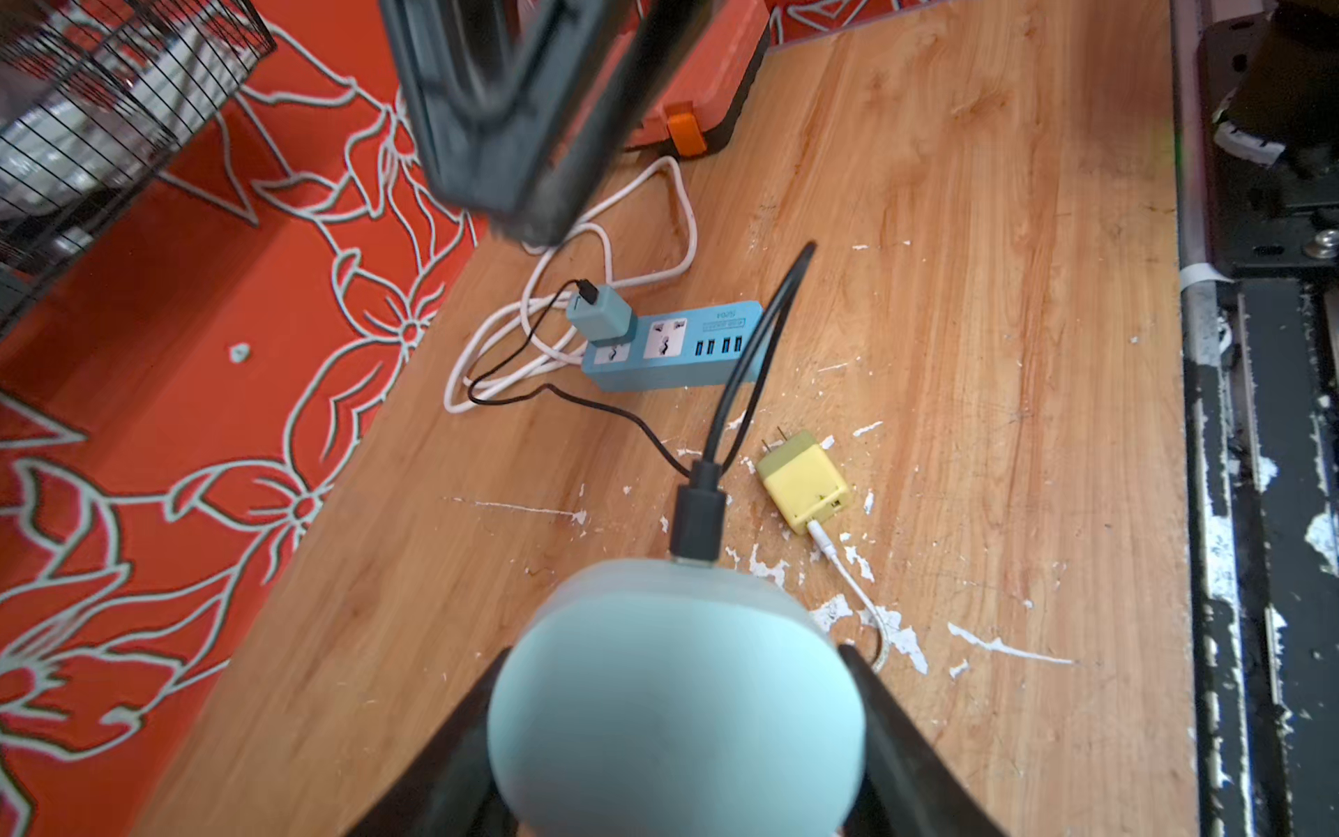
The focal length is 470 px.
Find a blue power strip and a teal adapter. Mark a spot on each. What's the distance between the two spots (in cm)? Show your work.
Blue power strip: at (674, 347), depth ≈ 36.6 cm
Teal adapter: at (600, 314), depth ≈ 35.8 cm
Gap across the image ≈ 6.0 cm
Depth gap = 36.6 - 35.8 = 0.8 cm
Total distance = sqrt(gap across the image^2 + depth gap^2) = sqrt(6.0^2 + 0.8^2) = 6.1 cm
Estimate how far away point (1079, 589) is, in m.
0.222
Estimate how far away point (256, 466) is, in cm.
51.1
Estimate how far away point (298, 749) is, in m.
0.391
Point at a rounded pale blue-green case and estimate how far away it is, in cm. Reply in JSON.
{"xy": [674, 696], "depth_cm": 6.8}
